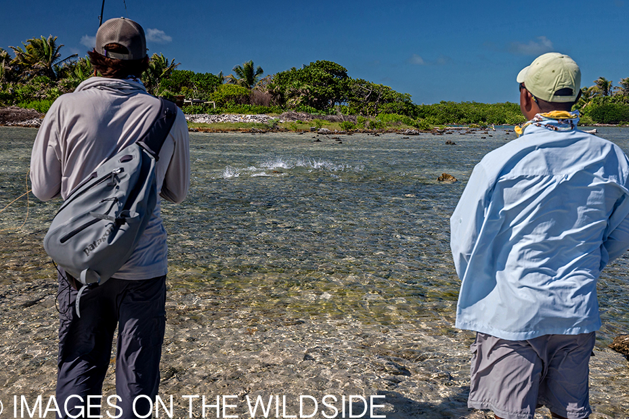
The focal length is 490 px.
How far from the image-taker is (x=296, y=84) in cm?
6643

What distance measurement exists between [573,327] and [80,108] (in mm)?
2089

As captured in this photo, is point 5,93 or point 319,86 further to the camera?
point 319,86

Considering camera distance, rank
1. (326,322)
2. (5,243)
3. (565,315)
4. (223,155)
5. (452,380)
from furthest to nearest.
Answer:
(223,155) > (5,243) > (326,322) > (452,380) > (565,315)

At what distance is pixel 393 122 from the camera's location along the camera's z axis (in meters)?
64.7

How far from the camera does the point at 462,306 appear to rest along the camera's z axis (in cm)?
201

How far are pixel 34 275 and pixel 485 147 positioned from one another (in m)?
32.7

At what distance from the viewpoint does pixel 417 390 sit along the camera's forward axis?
343cm

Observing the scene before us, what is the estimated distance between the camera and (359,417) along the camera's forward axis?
3063mm

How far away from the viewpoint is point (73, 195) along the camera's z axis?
1.87 metres

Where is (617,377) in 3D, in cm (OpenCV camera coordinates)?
(227, 126, 367)

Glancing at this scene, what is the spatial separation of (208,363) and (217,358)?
111 millimetres

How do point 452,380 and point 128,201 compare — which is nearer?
point 128,201

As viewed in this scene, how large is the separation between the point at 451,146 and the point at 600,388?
31.8 m

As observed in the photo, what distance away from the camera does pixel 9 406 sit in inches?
118

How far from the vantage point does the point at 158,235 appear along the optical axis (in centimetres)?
210

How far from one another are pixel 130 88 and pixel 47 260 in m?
5.07

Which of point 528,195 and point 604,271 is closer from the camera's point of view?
point 528,195

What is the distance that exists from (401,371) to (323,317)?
1.19 metres

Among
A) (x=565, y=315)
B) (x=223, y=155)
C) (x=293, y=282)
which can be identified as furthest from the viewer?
(x=223, y=155)

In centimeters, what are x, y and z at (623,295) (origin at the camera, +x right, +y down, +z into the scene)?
(349, 97, 556)

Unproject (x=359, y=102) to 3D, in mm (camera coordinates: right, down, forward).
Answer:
(6691, -15791, 72817)

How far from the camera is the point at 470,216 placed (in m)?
1.93
